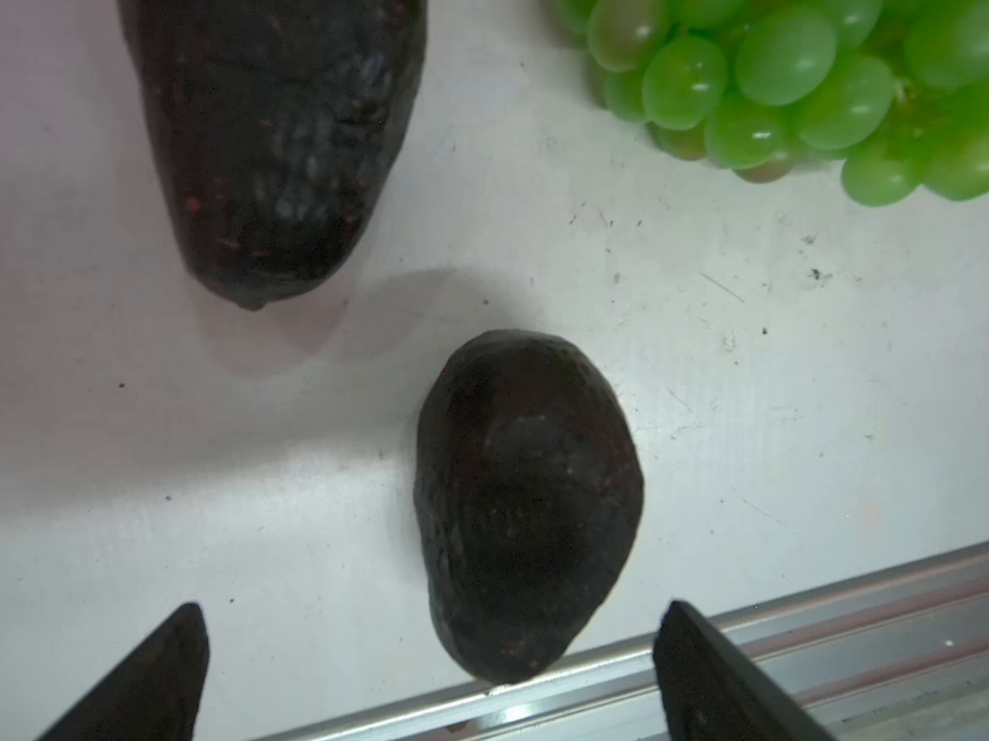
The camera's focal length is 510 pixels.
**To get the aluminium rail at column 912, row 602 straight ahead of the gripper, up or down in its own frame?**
down

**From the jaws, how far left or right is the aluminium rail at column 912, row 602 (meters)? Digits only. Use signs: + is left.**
-0.204

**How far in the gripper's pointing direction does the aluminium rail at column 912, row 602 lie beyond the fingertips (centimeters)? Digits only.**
8.0

